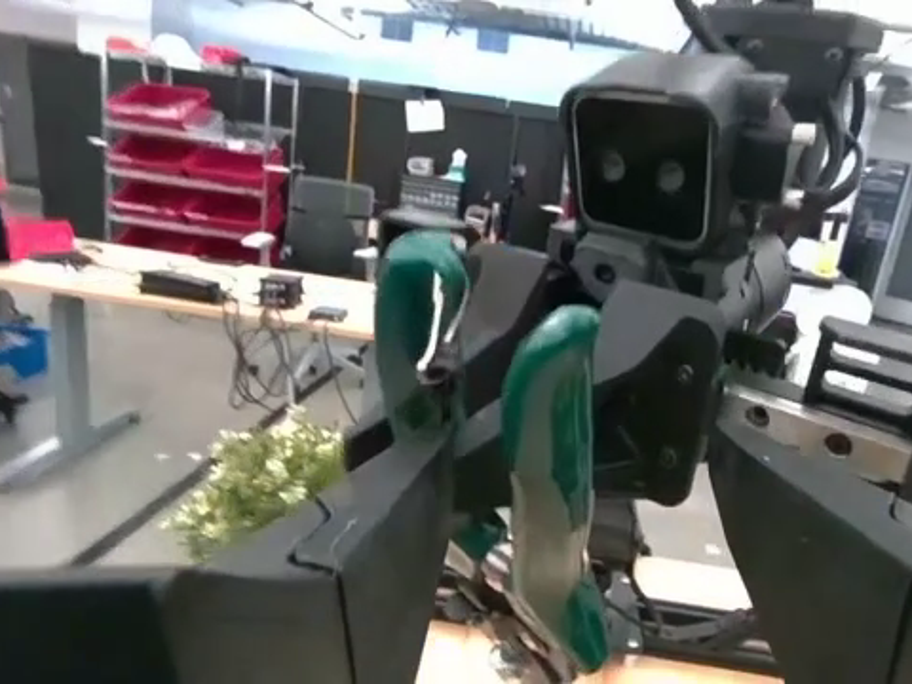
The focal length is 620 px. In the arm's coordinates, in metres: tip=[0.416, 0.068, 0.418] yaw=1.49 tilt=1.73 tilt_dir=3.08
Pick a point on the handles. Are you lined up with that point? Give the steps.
Handles: pixel (555, 456)
Where the gripper would land, going straight down: (564, 593)
Offset right in the picture ≈ -0.007 m
Offset up in the picture ≈ -0.017 m (as if seen from straight overhead; perspective puts the point's pixel above the landing spot)
Picture right, in the arm's axes = (cos(yaw), sin(yaw)) = (cos(1.49), sin(1.49)) = (0.081, 0.997)
Picture up, in the arm's axes = (-sin(yaw), cos(yaw)) = (-0.997, 0.081)
Move = offset right × picture right + offset up × picture up = -0.007 × (0.081, 0.997) + (-0.017) × (-0.997, 0.081) = (0.016, -0.008) m
Goal = tip + move = (0.416, 0.068) + (0.016, -0.008) = (0.432, 0.060) m
Distance to move = √(0.016² + (-0.008)²) = 0.018 m
Lined up (within 0.02 m)? 0.018 < 0.02, so yes
